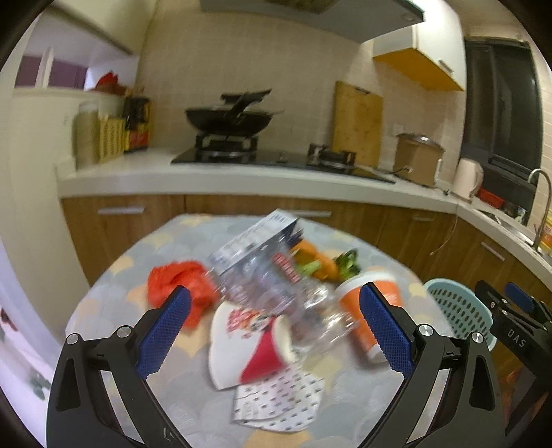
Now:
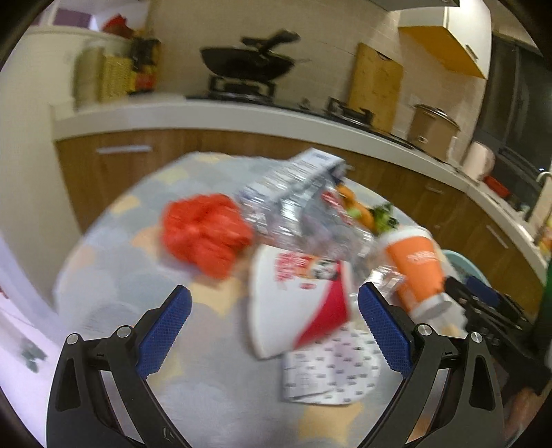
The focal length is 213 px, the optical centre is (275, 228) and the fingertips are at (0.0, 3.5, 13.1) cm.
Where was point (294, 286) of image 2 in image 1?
[238, 336]
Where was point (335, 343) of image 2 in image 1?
[279, 380]
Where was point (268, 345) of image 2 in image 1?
[221, 379]
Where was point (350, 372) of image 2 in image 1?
[285, 405]
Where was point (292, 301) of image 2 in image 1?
[237, 347]
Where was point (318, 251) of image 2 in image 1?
[266, 306]
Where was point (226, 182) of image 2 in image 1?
[205, 244]
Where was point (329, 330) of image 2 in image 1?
[268, 371]
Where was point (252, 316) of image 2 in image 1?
[211, 357]
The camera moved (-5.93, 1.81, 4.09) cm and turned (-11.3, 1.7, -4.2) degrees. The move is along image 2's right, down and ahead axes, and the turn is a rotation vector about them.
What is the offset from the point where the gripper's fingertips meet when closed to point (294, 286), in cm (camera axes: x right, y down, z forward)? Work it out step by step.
In image 1: (238, 336)
Lens distortion: too large to triangulate
Depth ≈ 15.1 cm
Right of the camera = (x − centre x) × depth / focal length = (294 − 275) × 15.1 / 213 = 1.3 cm
Down from the camera = (y − centre y) × depth / focal length = (286 − 228) × 15.1 / 213 = 4.1 cm
Offset = (right, down, depth) − fingertips = (1.3, 4.1, 15.1) − (0.0, 3.5, 13.1) = (1.3, 0.6, 2.0) cm
Between the fingers? no
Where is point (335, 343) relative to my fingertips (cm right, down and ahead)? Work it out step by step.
In image 1: (279, 380)
Lens distortion: too large to triangulate
Depth ≈ 15.0 cm
Right of the camera ≈ 4.9 cm
Down from the camera ≈ 9.3 cm
Offset = (right, down, depth) − fingertips = (4.9, 9.3, 15.0) − (0.0, 3.5, 13.1) = (4.9, 5.8, 1.9) cm
Between the fingers? no
